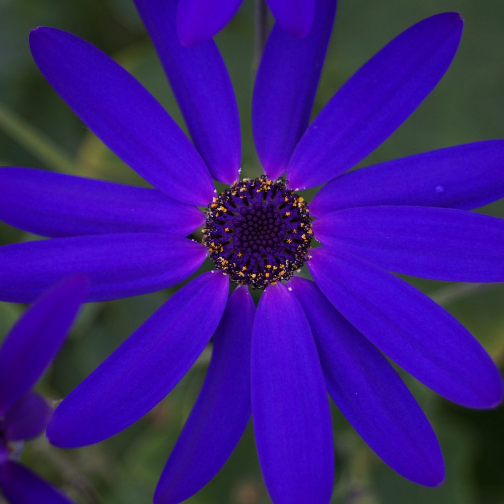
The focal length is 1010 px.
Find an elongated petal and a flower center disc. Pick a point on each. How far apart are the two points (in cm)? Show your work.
Elongated petal: pixel (370, 392), depth ≈ 9.8 cm
Flower center disc: pixel (258, 232), depth ≈ 10.9 cm
Offset across the image ≈ 1.9 cm
Depth offset = 10.9 - 9.8 = 1.1 cm
Straight-line distance = √(offset across the image² + depth offset²) = √(1.9² + 1.1²) = 2.2 cm
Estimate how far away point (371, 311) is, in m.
0.099
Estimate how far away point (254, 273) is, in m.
0.107
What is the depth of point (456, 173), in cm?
9.8
